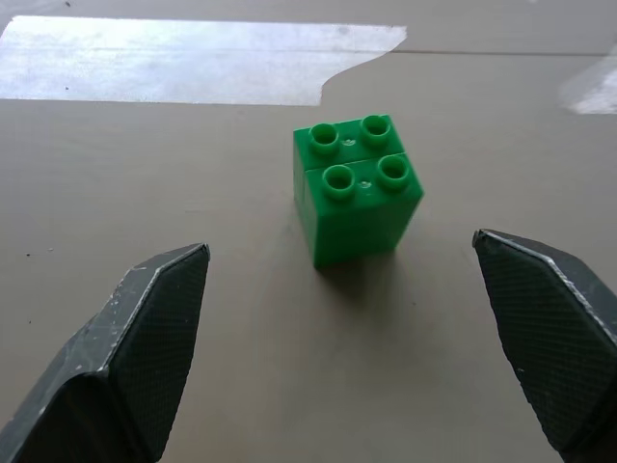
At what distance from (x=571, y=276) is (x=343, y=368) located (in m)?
0.072

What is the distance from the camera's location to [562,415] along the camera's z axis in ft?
0.215

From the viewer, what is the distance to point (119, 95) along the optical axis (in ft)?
0.584

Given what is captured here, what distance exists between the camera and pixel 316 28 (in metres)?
0.201

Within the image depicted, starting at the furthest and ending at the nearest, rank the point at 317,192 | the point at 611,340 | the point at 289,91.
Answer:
the point at 289,91
the point at 317,192
the point at 611,340

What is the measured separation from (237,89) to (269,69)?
0.064ft

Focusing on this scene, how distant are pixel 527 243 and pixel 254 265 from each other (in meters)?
0.086

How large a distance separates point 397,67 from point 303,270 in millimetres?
120

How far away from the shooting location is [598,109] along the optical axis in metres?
0.180

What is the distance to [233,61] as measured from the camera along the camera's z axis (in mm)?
188

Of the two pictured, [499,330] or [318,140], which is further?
[318,140]

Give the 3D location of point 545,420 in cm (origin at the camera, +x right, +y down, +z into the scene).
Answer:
(4.4, 3.5, 7.0)

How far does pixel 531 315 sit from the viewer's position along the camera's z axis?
0.075 m

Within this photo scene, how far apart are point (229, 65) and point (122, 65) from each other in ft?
0.177

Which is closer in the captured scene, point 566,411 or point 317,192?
point 566,411

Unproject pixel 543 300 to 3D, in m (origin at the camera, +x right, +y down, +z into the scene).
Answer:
(0.045, 0.013, 0.072)

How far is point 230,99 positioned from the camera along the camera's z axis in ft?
0.579

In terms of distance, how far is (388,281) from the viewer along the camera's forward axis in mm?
134

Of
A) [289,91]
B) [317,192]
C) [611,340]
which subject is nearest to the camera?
[611,340]

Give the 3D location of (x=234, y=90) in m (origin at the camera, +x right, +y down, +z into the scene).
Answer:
(-0.035, -0.068, 0.179)

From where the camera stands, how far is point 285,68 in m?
0.186

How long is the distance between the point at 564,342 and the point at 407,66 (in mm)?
162

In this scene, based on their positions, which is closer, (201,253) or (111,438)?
(111,438)
